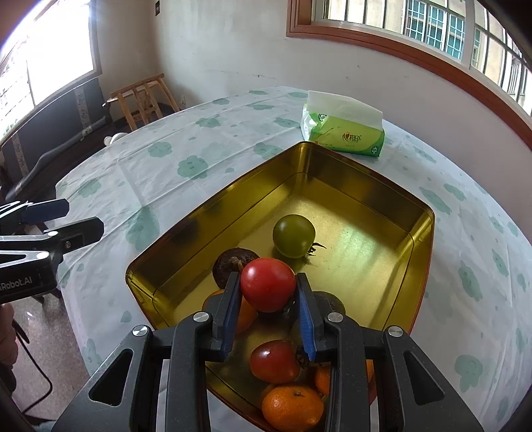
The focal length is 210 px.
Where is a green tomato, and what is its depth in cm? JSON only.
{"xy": [294, 236], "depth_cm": 16.6}
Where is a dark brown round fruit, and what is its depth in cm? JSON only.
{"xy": [229, 262], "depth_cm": 15.0}
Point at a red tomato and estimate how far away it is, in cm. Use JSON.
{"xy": [268, 285], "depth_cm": 10.0}
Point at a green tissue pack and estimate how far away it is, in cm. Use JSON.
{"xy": [345, 136], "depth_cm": 28.0}
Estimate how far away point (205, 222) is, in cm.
16.9
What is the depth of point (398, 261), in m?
0.181
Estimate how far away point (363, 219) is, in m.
0.215
